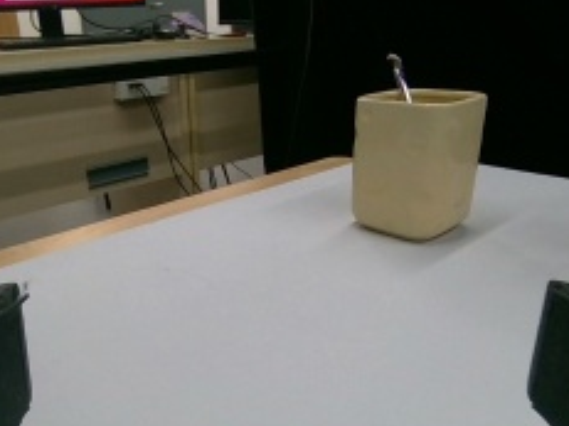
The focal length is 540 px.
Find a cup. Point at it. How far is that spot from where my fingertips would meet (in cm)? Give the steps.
Where the fingertips would meet: pixel (265, 306), depth: about 11.4 cm
Cup: pixel (417, 144), depth: about 40.0 cm
Forward = object depth - fingertip depth = 40.0 - 11.4 = 28.6 cm
Right of the fingertips: about 13.9 cm
Down from the fingertips: about -10.3 cm
Straight-line distance = sqrt(forward^2 + right^2 + down^2) = sqrt(28.6^2 + 13.9^2 + (-10.3)^2) = 33.4 cm
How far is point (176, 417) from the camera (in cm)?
25.6
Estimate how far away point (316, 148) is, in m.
1.431
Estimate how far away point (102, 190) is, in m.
1.626
